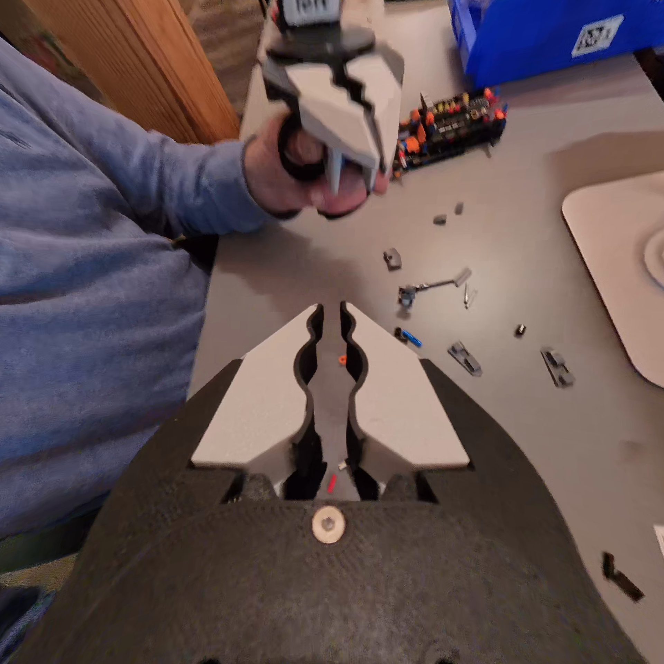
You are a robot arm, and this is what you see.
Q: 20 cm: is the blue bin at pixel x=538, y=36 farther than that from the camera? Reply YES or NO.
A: YES.
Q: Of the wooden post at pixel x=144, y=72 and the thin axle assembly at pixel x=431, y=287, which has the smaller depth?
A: The thin axle assembly, it seems.
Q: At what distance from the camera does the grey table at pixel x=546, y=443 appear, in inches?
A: It's 9.5 in away.
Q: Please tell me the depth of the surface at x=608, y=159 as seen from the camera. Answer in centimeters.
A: It's 32.2 cm away.
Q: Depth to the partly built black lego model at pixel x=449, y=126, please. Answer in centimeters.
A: 36.1 cm, roughly.
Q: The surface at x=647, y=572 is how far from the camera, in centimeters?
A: The depth is 20.0 cm.
